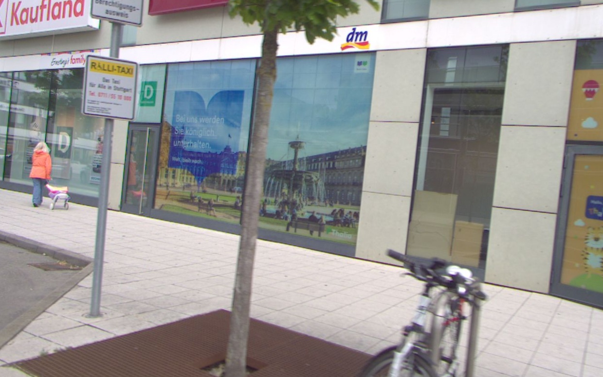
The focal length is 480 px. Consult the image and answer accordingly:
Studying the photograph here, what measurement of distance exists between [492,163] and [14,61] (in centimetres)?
1499

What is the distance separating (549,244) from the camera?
6868 mm

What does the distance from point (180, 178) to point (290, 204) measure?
328cm

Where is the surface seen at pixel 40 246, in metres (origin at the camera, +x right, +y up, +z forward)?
(-4.09, -0.88, 7.79)

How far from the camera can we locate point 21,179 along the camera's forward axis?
18.1 metres

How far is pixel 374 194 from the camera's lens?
8.50 metres

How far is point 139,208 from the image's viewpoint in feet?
39.8

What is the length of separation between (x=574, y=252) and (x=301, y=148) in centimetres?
514

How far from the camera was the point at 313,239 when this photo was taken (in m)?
9.20

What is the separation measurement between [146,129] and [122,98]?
8.26 meters

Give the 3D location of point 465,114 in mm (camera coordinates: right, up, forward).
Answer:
(3569, 1535, 10240)

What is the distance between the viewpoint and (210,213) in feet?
35.7

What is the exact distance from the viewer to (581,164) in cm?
665

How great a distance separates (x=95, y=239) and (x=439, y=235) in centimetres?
604

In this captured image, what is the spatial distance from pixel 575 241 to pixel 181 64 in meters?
9.18

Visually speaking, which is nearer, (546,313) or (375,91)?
(546,313)

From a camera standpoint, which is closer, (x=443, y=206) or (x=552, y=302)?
(x=552, y=302)

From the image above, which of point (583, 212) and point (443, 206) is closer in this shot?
point (583, 212)

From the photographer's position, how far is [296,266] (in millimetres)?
7664

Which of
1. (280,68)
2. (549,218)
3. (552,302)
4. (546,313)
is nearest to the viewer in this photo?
(280,68)

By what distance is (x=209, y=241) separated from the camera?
9.42 m

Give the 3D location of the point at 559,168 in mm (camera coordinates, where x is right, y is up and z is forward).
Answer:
(3777, 282, 6830)

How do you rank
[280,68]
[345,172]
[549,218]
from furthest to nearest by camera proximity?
1. [345,172]
2. [549,218]
3. [280,68]
